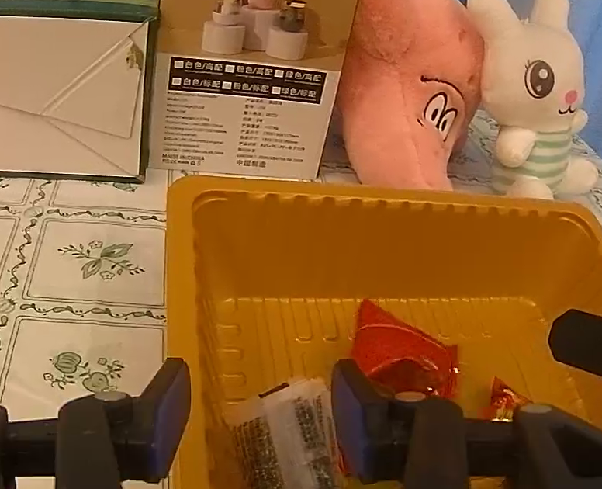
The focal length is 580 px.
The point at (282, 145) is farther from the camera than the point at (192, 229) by 0.16 metres.
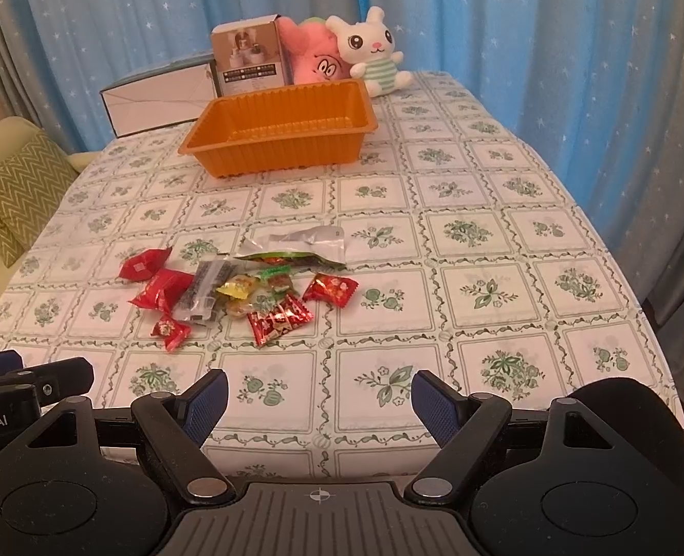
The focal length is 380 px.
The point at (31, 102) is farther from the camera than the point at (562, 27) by 0.42 metres.
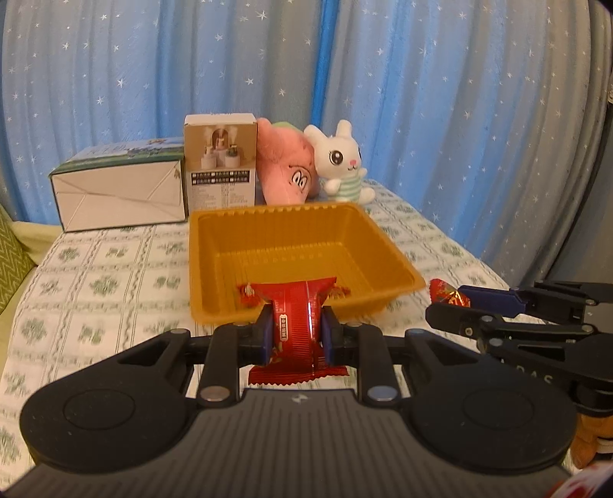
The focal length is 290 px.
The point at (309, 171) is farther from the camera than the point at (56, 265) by 0.22 metres.
